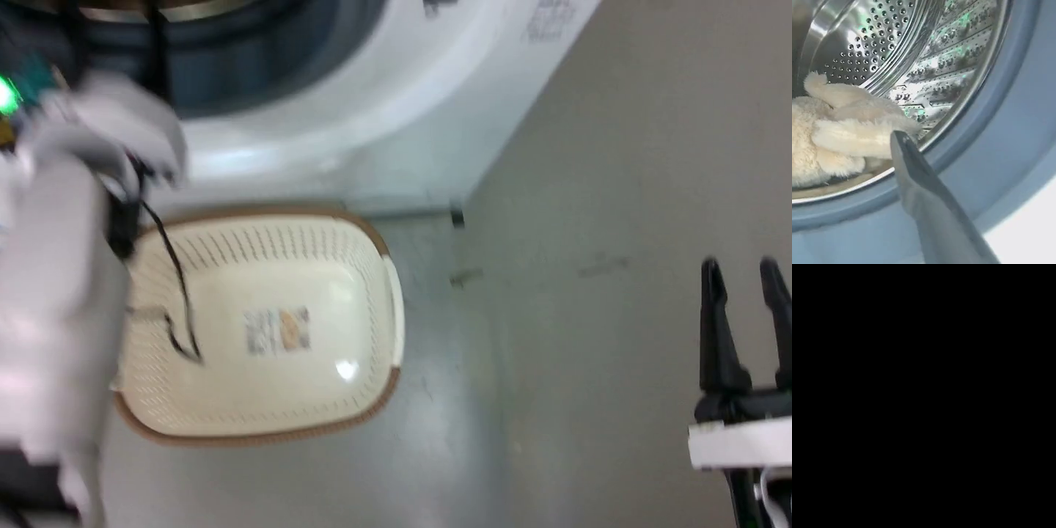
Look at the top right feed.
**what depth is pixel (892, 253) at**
7.9 inches.

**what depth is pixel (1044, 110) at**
7.3 inches.

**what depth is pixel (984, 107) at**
8.9 inches.

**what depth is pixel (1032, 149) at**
7.5 inches.

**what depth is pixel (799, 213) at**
8.8 inches.

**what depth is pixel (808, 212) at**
8.9 inches.

